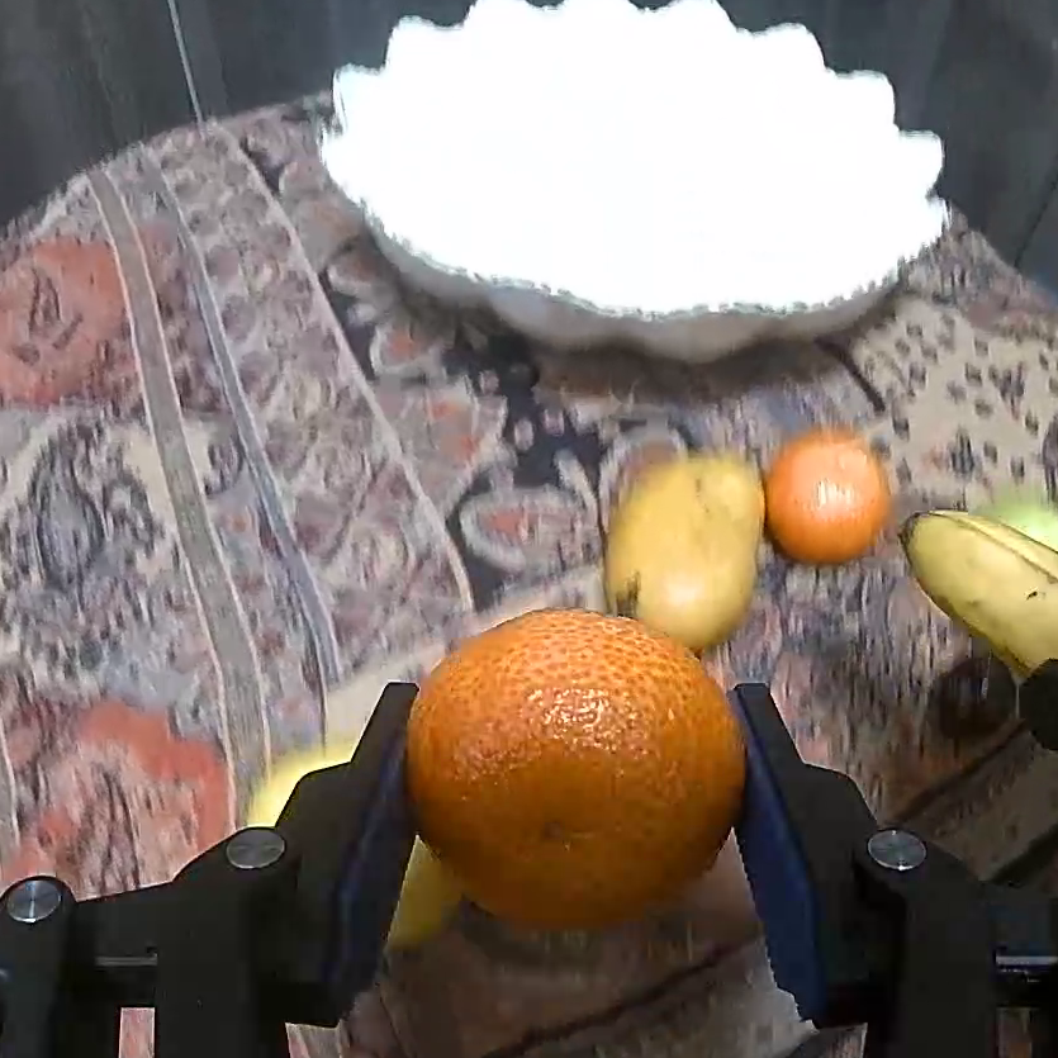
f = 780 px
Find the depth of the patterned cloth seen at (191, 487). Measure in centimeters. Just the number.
27.1
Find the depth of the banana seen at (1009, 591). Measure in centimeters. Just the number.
12.5
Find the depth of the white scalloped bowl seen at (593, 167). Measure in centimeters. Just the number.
38.4
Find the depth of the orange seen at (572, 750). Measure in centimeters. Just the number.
9.1
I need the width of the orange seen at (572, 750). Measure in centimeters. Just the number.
4.4
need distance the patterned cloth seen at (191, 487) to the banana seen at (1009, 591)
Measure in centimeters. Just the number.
26.8
